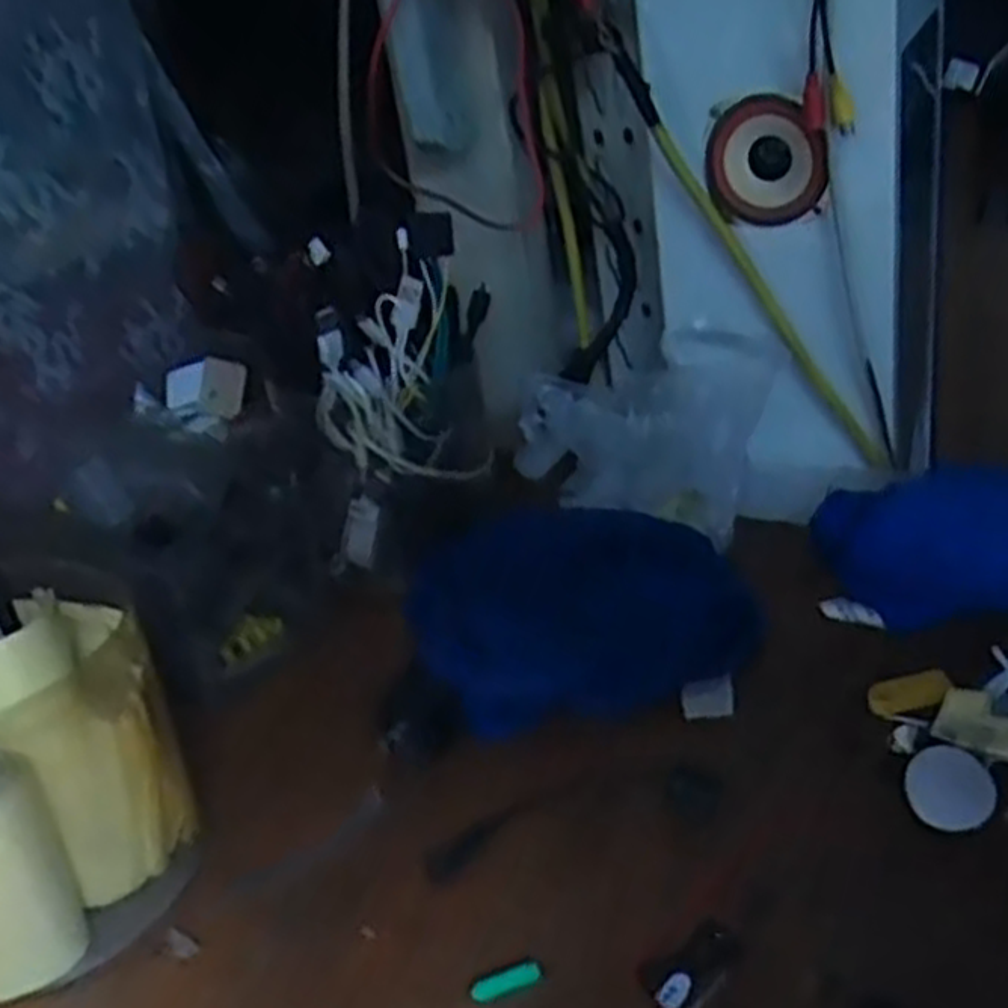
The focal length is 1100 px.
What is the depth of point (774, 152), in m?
0.655
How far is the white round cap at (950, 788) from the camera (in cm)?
46.4
